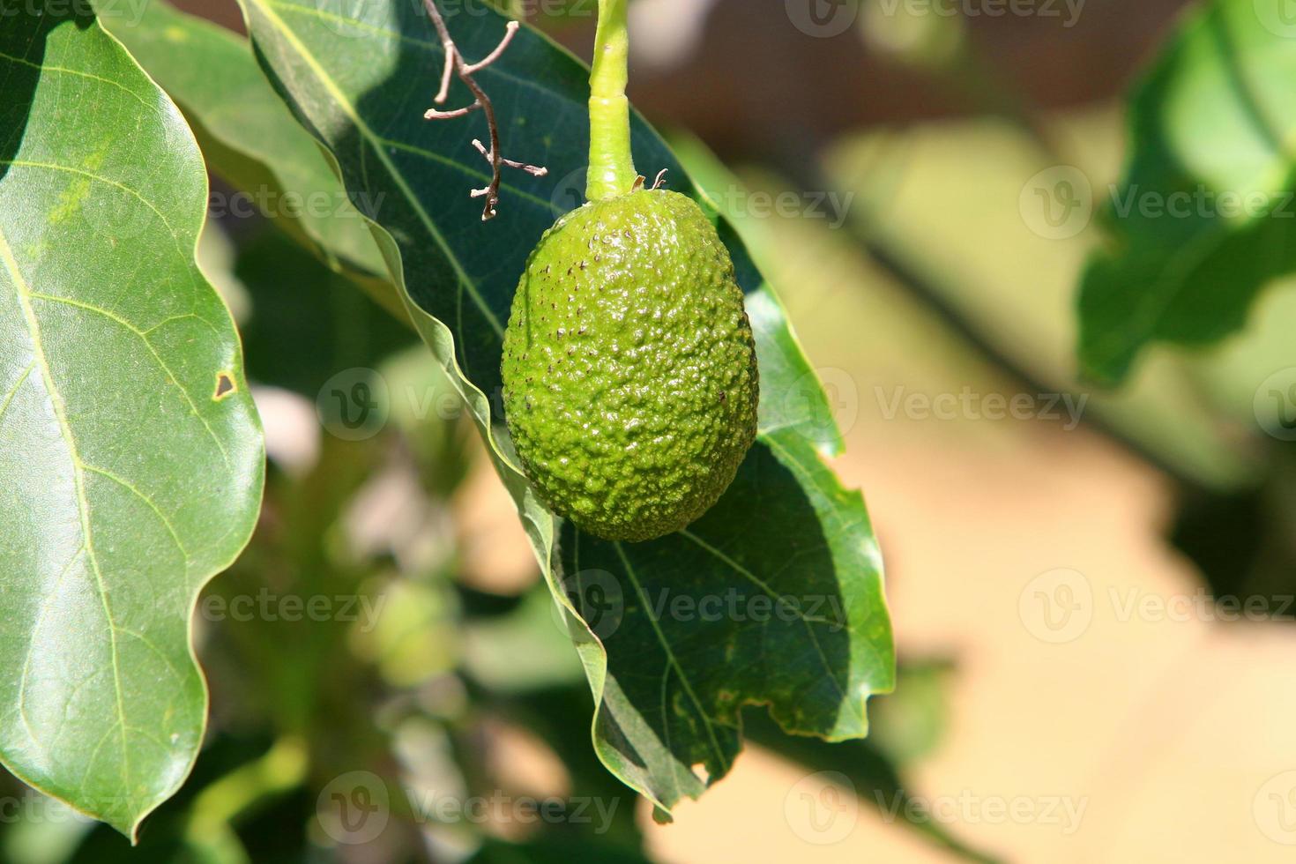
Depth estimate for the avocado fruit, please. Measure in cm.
Close to 44.3 cm.
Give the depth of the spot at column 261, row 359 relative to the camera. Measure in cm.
Somewhere near 65.1 cm.
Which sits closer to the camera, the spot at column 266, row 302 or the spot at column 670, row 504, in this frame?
The spot at column 670, row 504 is nearer the lens.
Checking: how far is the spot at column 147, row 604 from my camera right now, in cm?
I'd say 44.5 cm.
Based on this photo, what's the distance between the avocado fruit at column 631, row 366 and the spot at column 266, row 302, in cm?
~25.3 cm
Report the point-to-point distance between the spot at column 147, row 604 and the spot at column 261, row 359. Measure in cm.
About 21.8 cm, straight-line.
